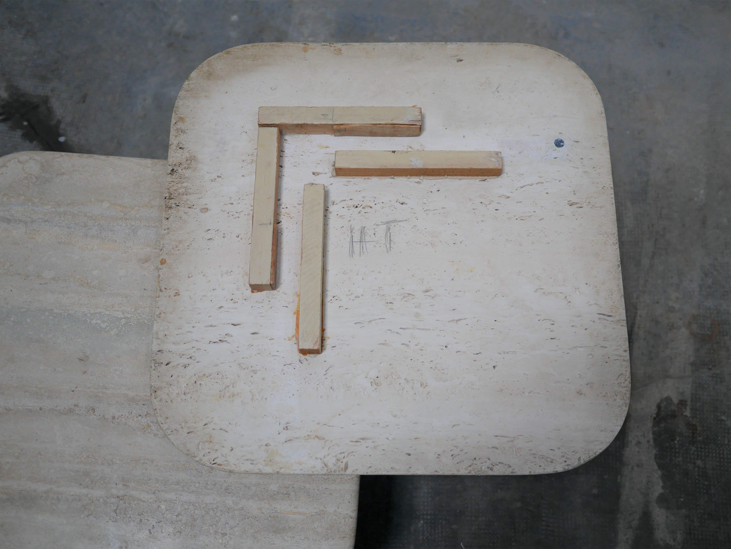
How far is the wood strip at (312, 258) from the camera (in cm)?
95.1
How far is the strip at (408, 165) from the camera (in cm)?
99.2
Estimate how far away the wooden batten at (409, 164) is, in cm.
99.2
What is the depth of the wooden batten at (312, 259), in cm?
95.1
